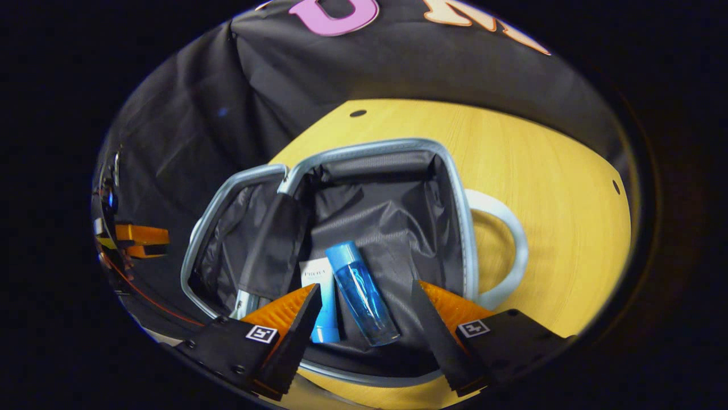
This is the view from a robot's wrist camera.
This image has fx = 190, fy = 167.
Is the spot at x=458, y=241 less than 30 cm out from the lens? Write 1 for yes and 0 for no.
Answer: 1
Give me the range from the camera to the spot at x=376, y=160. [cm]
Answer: 25.2
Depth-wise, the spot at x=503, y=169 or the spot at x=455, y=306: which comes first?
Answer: spot at x=455, y=306
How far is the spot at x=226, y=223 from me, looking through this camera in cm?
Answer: 27.5
